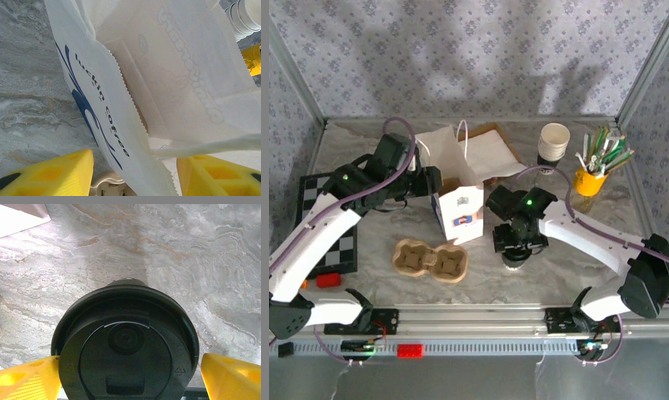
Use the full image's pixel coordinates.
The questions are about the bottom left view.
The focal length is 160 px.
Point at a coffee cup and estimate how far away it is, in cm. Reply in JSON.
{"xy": [126, 326], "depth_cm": 7.7}
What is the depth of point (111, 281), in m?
0.191
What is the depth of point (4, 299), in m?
0.194
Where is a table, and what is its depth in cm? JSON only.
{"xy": [183, 244], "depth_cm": 17.9}
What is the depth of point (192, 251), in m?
0.182
